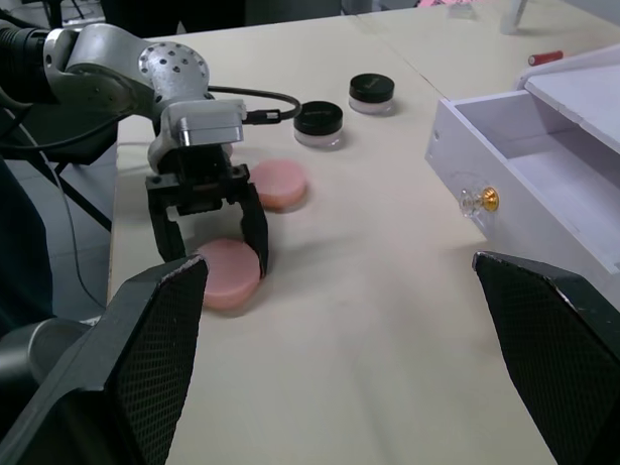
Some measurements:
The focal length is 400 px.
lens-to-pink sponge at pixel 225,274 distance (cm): 28.9
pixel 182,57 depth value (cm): 31.3
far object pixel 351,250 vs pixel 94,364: pixel 351,250
